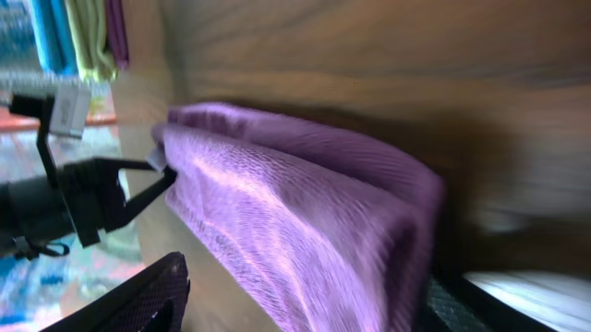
Specify the displacement of the fingertips to the cloth located at (307, 202), resolved along the gripper's left-right, up-down and forward-back axes. (in mm) Answer in a sentence. Answer: Head 5 millimeters right, 20 millimeters up and 11 millimeters forward.
Specify the displacement of the fingertips to the white tag located at (72, 97), resolved along the gripper's left-right, up-down and forward-back axes. (in mm) Answer in a sentence. Answer: Head 184 millimeters left, 20 millimeters up and 175 millimeters forward.
